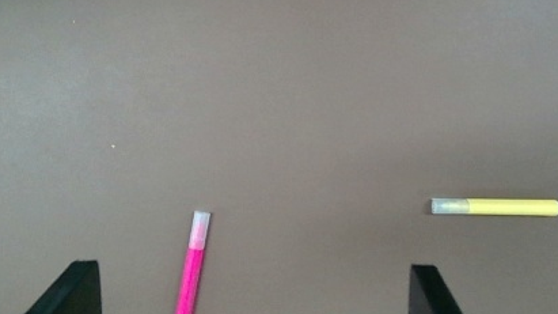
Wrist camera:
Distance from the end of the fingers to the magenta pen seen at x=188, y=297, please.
Roughly 39.7 cm

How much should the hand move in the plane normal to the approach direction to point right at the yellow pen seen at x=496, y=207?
Right 22.0 cm / down 10.8 cm

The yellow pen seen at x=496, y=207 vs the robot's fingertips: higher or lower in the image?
Higher

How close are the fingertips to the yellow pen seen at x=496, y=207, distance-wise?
Roughly 43.5 cm

